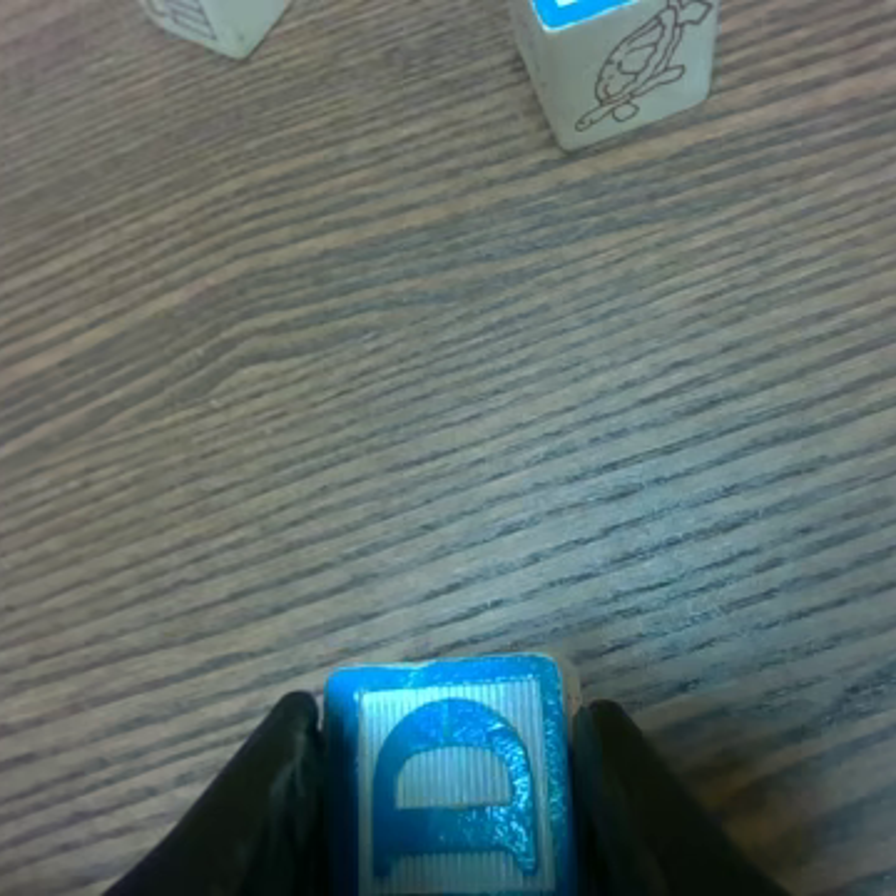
Are the gripper and the cream cube located at column 618, row 53 aligned to within 3.8 centimetres? Return a boolean. false
Looking at this frame, how far are the fingertips from the blue end block located at column 441, row 730? In cm, please. about 1.2 centimetres
tcp to the cream cube located at column 618, row 53 along the approach axis, how far
In cm, please. about 8.0 centimetres
